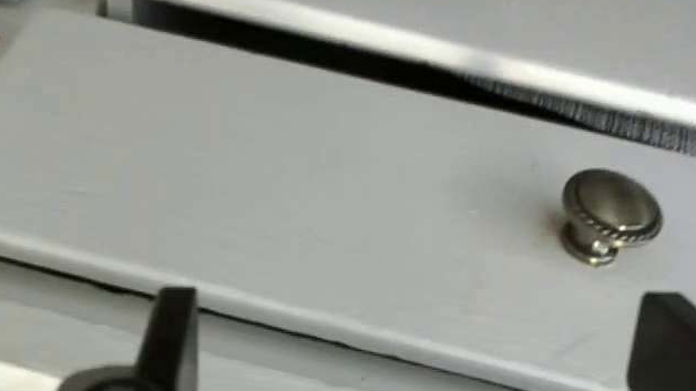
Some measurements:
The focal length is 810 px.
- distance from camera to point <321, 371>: 22.5 cm
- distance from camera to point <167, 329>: 13.4 cm
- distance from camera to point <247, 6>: 30.4 cm
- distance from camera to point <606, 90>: 30.9 cm
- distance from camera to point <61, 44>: 27.5 cm
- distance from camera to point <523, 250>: 25.3 cm
